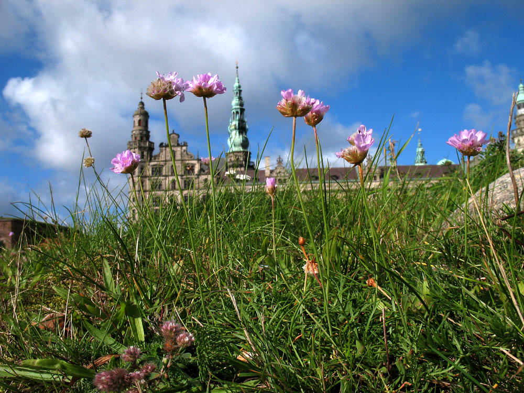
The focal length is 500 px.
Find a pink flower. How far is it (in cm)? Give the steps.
Pixel: (468, 142)
Opposite edges: (446, 142), (488, 141)
Size in the image = sqrt((488 - 446)^2 + (142 - 141)^2) = 42 px
Actual size: about 2.3 cm
Depth = focal length * actual size / size in the image = 500 * 2.3 / 42 = 27.4 cm
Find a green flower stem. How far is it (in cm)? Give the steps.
Pixel: (185, 213)
Opposite edges: (162, 99), (206, 319)
Size in the image = sqrt((206 - 162)^2 + (319 - 99)^2) = 224 px
Actual size: about 12.0 cm
Depth = focal length * actual size / size in the image = 500 * 12.0 / 224 = 26.8 cm
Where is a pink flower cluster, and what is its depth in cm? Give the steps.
Pixel: (167, 87)
Opposite edges: (147, 88), (188, 85)
Size in the image = sqrt((188 - 147)^2 + (88 - 85)^2) = 41 px
Actual size: about 2.2 cm
Depth = focal length * actual size / size in the image = 500 * 2.2 / 41 = 26.8 cm
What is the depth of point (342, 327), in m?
0.239
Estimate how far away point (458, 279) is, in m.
0.254
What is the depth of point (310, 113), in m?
0.249
